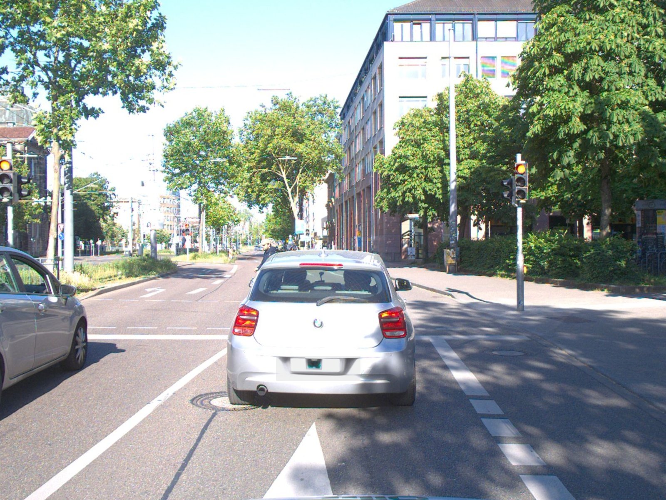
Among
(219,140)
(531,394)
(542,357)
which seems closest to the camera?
(531,394)

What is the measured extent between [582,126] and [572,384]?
588 inches

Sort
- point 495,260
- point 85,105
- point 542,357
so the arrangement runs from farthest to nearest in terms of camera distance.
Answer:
point 495,260, point 85,105, point 542,357

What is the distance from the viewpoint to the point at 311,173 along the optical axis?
257ft

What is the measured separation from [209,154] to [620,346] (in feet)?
173

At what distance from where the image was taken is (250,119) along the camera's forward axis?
7950 centimetres

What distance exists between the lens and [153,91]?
62.0ft

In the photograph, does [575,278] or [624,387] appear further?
[575,278]

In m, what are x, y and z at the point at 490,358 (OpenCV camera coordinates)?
(2.12, 1.38, 9.00)

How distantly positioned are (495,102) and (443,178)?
4.78 meters

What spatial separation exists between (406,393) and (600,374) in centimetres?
328

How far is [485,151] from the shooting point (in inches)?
1454

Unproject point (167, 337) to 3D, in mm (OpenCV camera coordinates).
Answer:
(-2652, 1332, 10800)

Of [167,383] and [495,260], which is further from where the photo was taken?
[495,260]

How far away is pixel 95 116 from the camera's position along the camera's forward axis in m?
20.2

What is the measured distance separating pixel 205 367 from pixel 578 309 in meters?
10.0

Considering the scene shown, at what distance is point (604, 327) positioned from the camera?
39.4 ft

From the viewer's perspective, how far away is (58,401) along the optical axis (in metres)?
6.38

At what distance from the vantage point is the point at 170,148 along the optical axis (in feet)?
190

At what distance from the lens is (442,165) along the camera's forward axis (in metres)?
39.8

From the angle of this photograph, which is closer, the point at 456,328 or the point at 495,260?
the point at 456,328

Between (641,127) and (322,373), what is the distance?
17.3 metres

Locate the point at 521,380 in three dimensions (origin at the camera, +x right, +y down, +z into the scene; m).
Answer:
(2.12, 1.39, 7.54)
